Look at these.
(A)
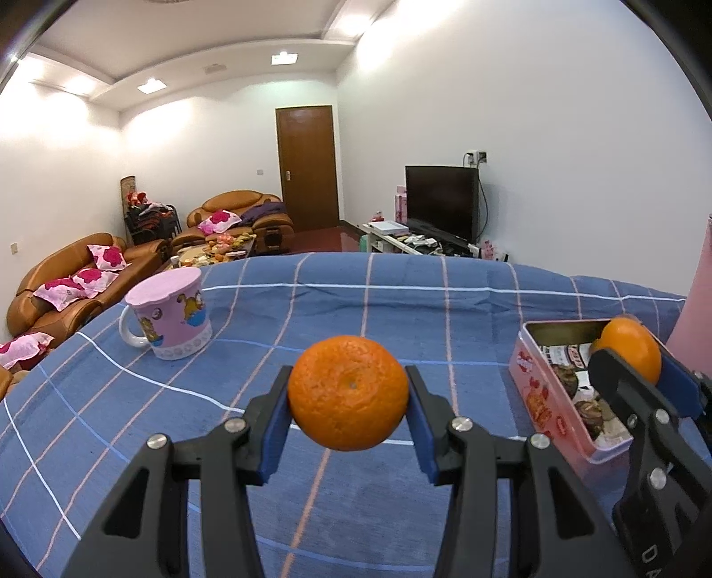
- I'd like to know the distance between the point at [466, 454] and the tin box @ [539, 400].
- 0.157 m
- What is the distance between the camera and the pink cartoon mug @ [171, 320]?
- 0.249 m
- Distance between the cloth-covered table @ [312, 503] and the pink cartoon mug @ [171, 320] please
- 0.228 m
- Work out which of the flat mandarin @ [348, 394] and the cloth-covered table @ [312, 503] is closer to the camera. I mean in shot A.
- the flat mandarin
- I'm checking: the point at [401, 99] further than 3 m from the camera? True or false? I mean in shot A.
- false
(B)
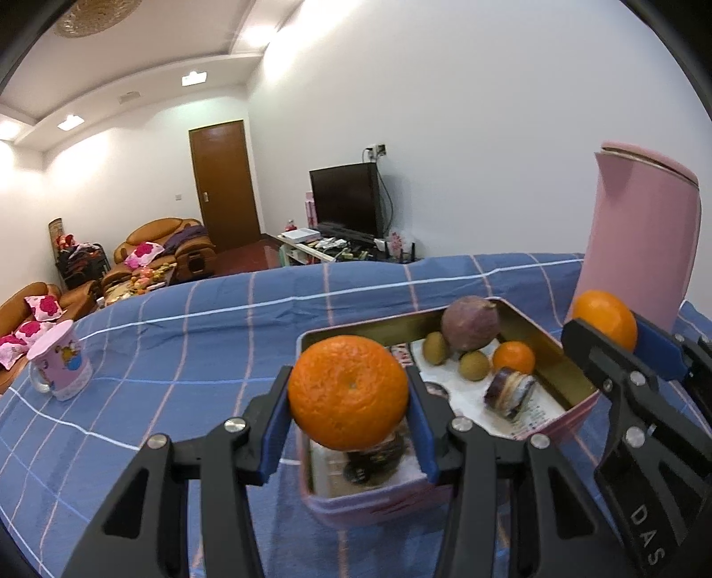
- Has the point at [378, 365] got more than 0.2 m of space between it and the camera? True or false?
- false
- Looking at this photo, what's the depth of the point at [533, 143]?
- 0.713 m
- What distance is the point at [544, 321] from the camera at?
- 0.261 m
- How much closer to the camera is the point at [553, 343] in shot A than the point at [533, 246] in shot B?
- 0.663 m
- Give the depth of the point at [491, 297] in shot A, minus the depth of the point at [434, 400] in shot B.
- 0.186 m
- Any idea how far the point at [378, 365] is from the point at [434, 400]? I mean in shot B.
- 0.024 m
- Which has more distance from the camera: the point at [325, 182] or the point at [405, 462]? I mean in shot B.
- the point at [325, 182]
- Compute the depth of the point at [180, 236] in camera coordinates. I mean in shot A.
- 2.789 m
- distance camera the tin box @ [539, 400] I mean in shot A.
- 0.164 m
